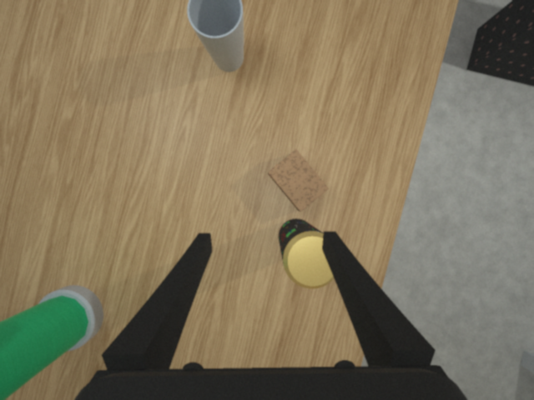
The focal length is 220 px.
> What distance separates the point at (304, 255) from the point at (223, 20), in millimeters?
315
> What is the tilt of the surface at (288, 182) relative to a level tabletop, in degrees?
0
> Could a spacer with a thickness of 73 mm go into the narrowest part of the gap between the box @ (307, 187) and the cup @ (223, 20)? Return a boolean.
True
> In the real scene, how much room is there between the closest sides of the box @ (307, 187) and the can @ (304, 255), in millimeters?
11
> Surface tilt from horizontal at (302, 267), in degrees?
0
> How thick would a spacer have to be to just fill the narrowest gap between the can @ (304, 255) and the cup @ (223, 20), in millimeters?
227
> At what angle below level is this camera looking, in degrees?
89
